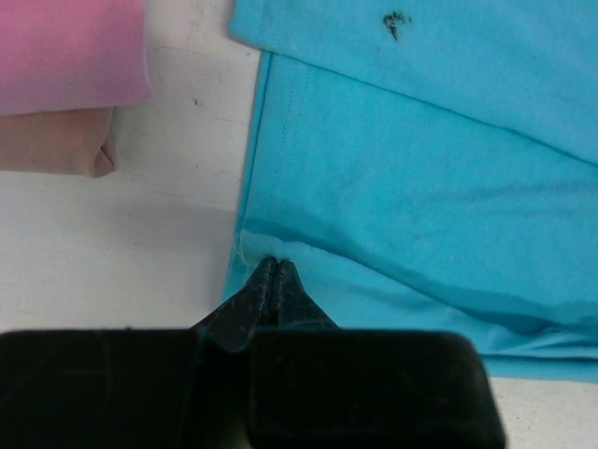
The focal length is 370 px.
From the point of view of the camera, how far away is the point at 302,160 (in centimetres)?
17.5

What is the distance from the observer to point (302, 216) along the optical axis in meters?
0.182

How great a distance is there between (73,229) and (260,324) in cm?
13.6

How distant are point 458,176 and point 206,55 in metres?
0.132

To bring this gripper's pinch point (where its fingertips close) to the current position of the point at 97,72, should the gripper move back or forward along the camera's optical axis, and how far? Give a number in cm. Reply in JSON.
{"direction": "back", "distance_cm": 4.0}

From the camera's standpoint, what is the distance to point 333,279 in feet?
0.616

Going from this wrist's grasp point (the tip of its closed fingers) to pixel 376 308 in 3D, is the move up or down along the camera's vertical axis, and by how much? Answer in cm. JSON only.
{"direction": "down", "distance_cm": 2.6}

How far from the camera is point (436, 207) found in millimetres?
187

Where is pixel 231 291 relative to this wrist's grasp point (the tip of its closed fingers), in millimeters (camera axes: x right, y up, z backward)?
(-26, -16, -41)

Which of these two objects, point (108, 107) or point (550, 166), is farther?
point (550, 166)

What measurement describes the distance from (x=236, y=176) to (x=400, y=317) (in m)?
0.114

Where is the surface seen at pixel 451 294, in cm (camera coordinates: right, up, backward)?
(8.8, -3.6, -20.1)

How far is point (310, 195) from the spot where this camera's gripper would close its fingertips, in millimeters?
47

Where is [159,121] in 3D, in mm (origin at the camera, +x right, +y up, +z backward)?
(-60, 48, -165)

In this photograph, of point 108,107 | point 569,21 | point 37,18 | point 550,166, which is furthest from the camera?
point 550,166

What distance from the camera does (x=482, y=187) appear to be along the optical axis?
187 mm

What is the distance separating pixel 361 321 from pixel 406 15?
149 millimetres

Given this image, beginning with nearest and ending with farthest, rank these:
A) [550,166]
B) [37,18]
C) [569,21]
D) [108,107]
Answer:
[37,18]
[108,107]
[569,21]
[550,166]

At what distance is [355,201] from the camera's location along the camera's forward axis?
181 millimetres

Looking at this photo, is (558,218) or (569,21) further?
(558,218)

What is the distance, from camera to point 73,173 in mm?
150

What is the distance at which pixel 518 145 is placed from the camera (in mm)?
184

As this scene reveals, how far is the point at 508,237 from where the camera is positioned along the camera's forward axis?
0.196 m

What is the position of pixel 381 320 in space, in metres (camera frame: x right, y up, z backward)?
(0.048, -0.050, -0.198)

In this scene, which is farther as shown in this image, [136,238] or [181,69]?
[136,238]

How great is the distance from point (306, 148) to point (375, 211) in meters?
0.047

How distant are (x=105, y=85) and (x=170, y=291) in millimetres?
107
